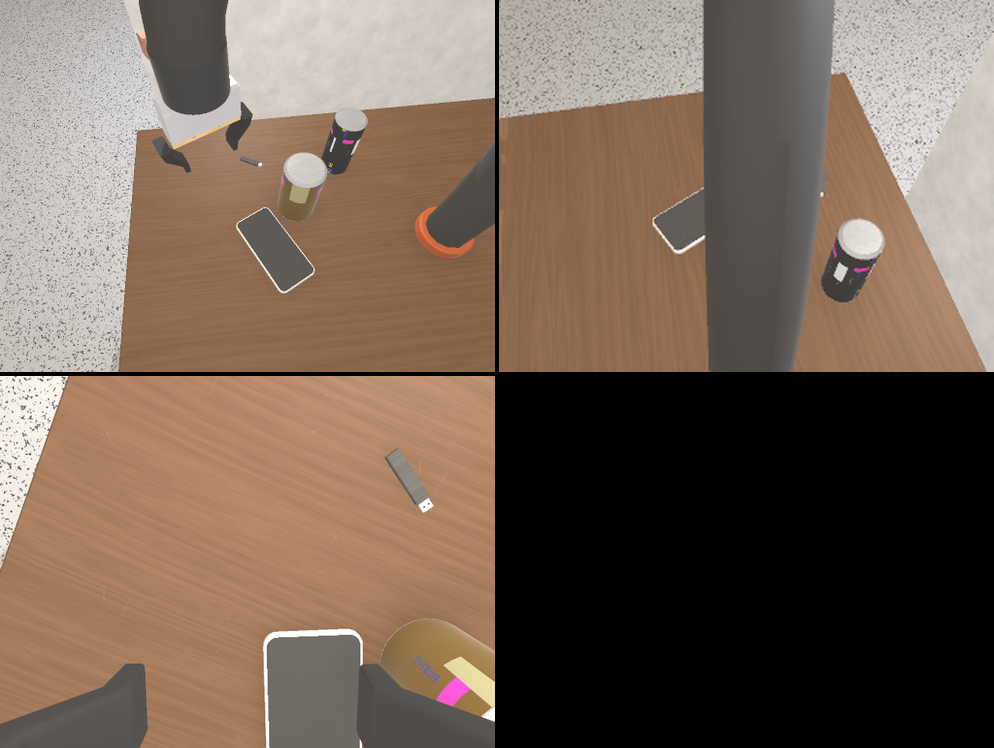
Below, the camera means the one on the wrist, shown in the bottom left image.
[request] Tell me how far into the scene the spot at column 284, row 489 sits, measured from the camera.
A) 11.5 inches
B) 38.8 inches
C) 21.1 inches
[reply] A) 11.5 inches
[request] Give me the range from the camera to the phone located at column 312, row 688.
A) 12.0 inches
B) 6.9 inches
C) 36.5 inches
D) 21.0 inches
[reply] A) 12.0 inches
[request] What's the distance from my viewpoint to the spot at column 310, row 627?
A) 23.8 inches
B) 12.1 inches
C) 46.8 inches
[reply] B) 12.1 inches
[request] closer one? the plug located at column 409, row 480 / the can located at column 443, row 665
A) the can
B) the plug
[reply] A) the can
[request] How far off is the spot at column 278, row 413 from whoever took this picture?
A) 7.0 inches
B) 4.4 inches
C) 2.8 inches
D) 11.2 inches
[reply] D) 11.2 inches
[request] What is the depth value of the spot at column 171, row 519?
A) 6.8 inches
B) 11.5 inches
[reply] B) 11.5 inches
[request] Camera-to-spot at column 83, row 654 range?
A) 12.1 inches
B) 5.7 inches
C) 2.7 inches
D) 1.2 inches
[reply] A) 12.1 inches
